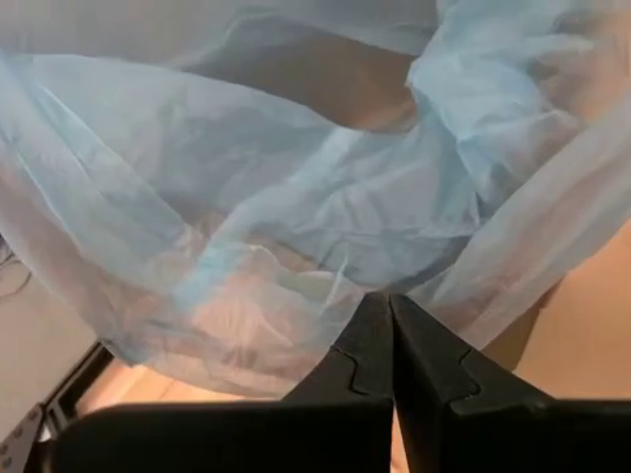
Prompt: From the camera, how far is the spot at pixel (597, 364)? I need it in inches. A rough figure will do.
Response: 11in

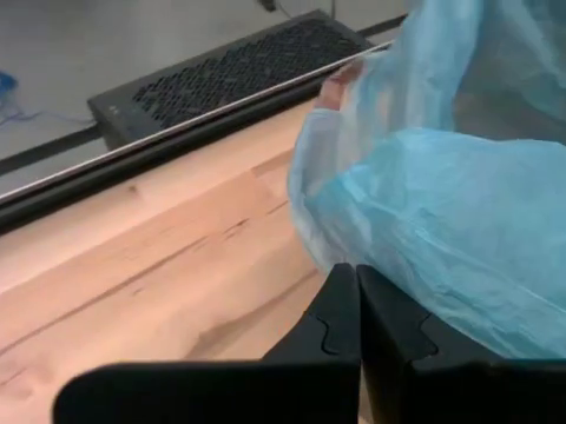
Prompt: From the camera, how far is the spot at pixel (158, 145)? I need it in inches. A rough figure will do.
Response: 15in

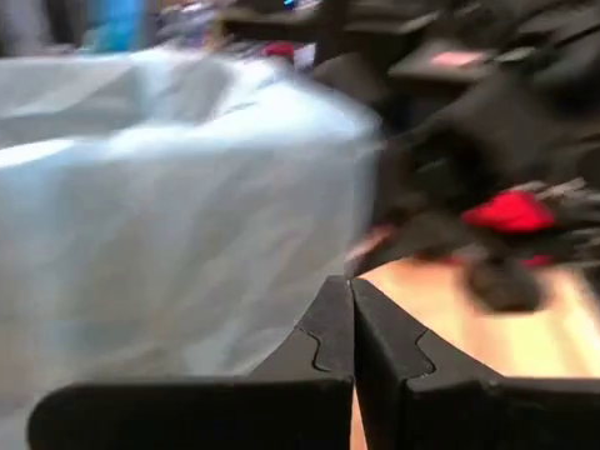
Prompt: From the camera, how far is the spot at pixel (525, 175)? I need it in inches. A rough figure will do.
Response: 7in

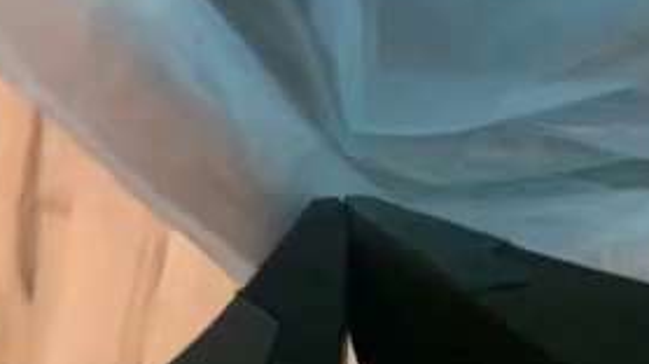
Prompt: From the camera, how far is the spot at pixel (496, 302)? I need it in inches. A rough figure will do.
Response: 3in

